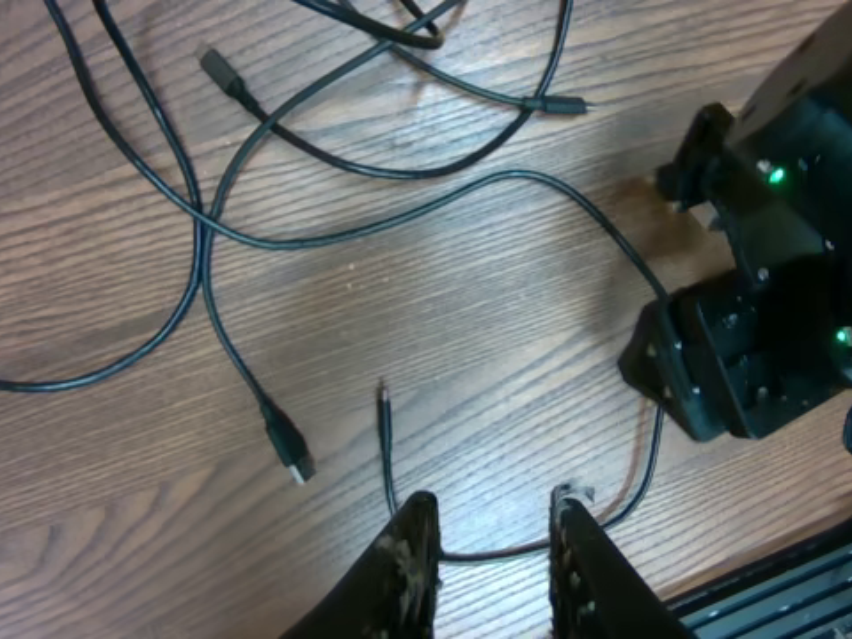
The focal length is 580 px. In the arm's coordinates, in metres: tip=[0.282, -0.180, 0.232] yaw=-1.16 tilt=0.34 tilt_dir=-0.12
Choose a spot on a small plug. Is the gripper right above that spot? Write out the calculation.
Small plug: pixel (286, 441)
Going straight down, the gripper lands at: (426, 310)
Offset right in the picture ≈ -0.079 m
Offset up in the picture ≈ -0.071 m
Picture right, in the arm's axes = (cos(yaw), sin(yaw)) = (cos(-1.16), sin(-1.16)) = (0.399, -0.917)
Picture up, in the arm's axes = (-sin(yaw), cos(yaw)) = (0.917, 0.399)
Move = offset right · picture right + offset up · picture up = -0.079 · (0.399, -0.917) + (-0.071) · (0.917, 0.399) = (-0.097, 0.044) m
Target = tip + move = (0.282, -0.180) + (-0.097, 0.044) = (0.185, -0.136) m
Length of the move = √((-0.097)² + 0.044²) = 0.107 m
Lined up (within 0.02 m)? 0.107 ≥ 0.02, so no
